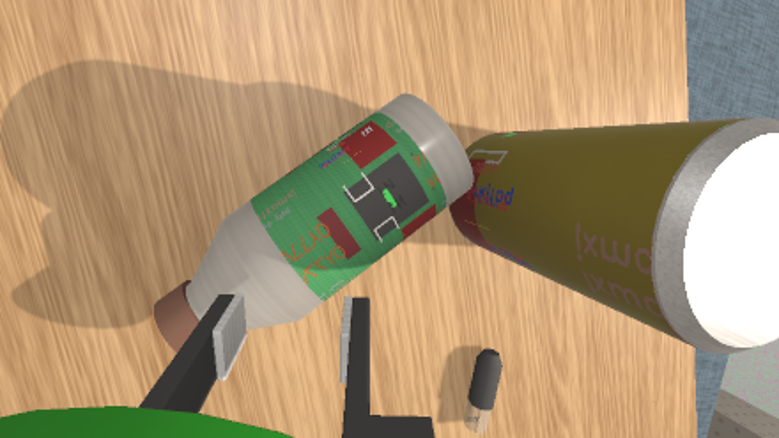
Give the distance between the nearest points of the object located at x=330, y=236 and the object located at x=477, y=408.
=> Approximately 9.8 centimetres.
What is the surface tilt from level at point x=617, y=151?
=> Approximately 90 degrees.
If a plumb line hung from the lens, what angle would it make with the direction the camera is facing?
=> Approximately 21 degrees.
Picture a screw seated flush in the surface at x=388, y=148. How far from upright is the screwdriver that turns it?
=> Approximately 34 degrees.
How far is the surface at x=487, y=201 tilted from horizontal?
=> Approximately 90 degrees.
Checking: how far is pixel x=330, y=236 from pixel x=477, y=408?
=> Approximately 15.5 centimetres.
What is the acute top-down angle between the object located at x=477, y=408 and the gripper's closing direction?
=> Approximately 80 degrees.
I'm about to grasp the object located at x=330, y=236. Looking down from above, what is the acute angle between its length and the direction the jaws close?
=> Approximately 35 degrees.
